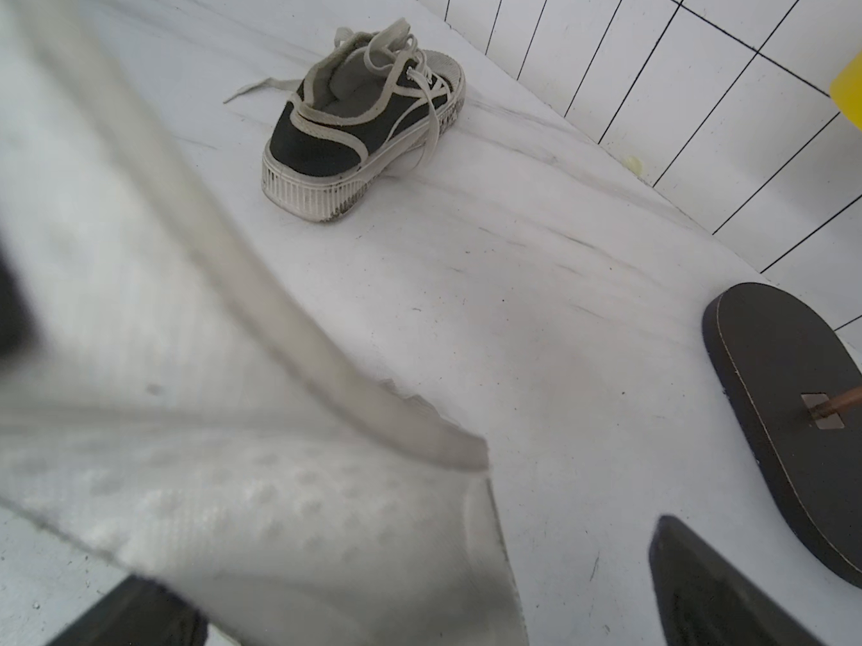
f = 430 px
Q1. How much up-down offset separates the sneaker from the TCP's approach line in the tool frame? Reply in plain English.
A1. Viewed through the wrist-mounted camera, the sneaker is displaced vertically from the gripper's boresight by 5.6 centimetres up.

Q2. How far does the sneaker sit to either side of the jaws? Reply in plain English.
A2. The left/right displacement of the sneaker relative to the tool tip is 5.9 centimetres to the left.

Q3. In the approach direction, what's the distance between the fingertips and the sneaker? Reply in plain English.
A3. Along the gripper's pointing direction, the sneaker lies ahead of the fingertips by 28.6 centimetres.

